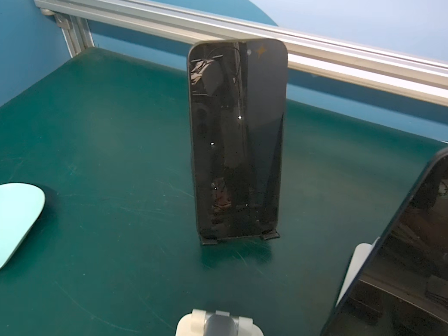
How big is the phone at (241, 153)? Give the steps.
True size ≈ 14.5 cm
Opposite edges: (236, 40), (245, 236)
Size in pixels = √((245 - 236)² + (236 - 40)²) = 196 px
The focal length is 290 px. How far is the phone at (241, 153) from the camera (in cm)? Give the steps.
Depth = focal length · true size / size in pixels = 290 · 14.5 / 196 = 21.5 cm
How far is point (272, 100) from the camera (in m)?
0.212
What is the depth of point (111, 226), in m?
0.283
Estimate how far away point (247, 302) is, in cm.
23.9
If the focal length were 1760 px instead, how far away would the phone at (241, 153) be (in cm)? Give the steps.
Depth = focal length · true size / size in pixels = 1760 · 14.5 / 196 = 130.2 cm
